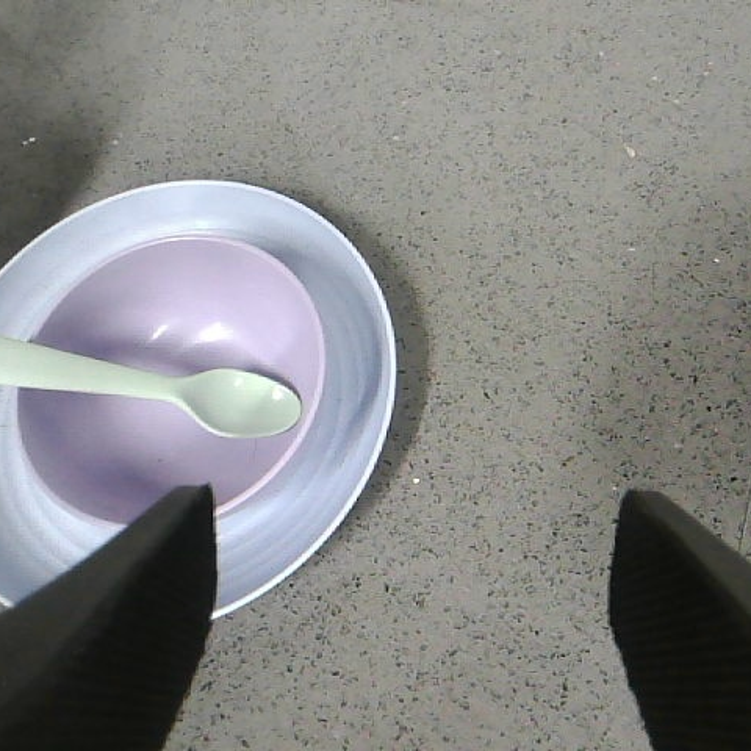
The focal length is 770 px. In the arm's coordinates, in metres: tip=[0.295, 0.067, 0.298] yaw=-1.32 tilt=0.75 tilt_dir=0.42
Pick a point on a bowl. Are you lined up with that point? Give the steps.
Bowl: at (11, 532)
Going straight down, the gripper lands at: (487, 611)
Error right in the image ≈ -0.214 m
Error up in the image ≈ 0.031 m
Image right, in the arm's axes = (cos(yaw), sin(yaw)) = (cos(-1.32), sin(-1.32)) = (0.248, -0.969)
Image up, in the arm's axes = (-sin(yaw), cos(yaw)) = (0.969, 0.248)
Move = error right × image right + error up × image up = -0.214 × (0.248, -0.969) + 0.031 × (0.969, 0.248) = (-0.023, 0.215) m
New position = tip + move = (0.295, 0.067) + (-0.023, 0.215) = (0.272, 0.282) m
Length of the move = √((-0.023)² + 0.215²) = 0.216 m
Lined up (within 0.02 m)? 0.216 ≥ 0.02, so no
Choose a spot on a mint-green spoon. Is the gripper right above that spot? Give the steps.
Mint-green spoon: at (235, 402)
Going straight down, the gripper lands at: (487, 611)
Error right in the image ≈ -0.115 m
Error up in the image ≈ 0.090 m
Image right, in the arm's axes = (cos(yaw), sin(yaw)) = (cos(-1.32), sin(-1.32)) = (0.248, -0.969)
Image up, in the arm's axes = (-sin(yaw), cos(yaw)) = (0.969, 0.248)
Move = error right × image right + error up × image up = -0.115 × (0.248, -0.969) + 0.090 × (0.969, 0.248) = (0.059, 0.134) m
New position = tip + move = (0.295, 0.067) + (0.059, 0.134) = (0.354, 0.201) m
Length of the move = √(0.059² + 0.134²) = 0.146 m
Lined up (within 0.02 m)? 0.146 ≥ 0.02, so no
